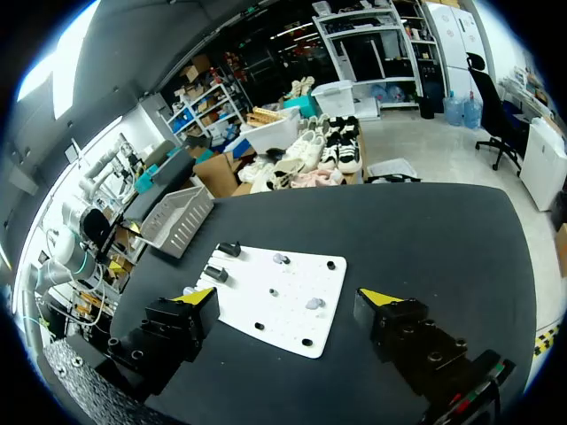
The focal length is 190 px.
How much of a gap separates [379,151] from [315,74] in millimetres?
2156

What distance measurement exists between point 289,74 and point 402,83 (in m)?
2.026

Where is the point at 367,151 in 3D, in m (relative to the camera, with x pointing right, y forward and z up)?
(0.851, 1.769, 0.754)

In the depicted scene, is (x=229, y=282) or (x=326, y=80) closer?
(x=229, y=282)

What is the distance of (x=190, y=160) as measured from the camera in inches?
54.46

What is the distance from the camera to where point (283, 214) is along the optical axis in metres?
0.416

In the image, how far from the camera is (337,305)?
242mm

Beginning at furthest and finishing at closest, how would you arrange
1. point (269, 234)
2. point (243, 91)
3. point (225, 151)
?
point (243, 91), point (225, 151), point (269, 234)

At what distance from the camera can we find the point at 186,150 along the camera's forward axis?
4.411 feet

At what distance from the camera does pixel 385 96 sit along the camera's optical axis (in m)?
2.064

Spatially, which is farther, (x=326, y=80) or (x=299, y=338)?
(x=326, y=80)

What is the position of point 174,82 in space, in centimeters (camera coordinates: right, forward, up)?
(-282.4, 305.8, 351.2)

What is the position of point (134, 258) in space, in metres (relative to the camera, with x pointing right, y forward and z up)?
(-2.587, 2.332, -0.619)

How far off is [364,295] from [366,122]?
2.839m

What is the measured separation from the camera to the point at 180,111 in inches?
126.09

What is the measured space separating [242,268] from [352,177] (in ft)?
2.107

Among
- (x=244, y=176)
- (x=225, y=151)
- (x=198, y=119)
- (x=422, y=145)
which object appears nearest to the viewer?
(x=244, y=176)

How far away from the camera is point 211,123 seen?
3.357 metres

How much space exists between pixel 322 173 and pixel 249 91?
11.373 ft

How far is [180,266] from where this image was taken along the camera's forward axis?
1.494 ft

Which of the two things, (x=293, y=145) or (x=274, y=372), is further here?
(x=293, y=145)

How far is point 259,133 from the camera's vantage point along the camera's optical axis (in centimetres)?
117.0

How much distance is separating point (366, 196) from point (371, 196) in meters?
0.011
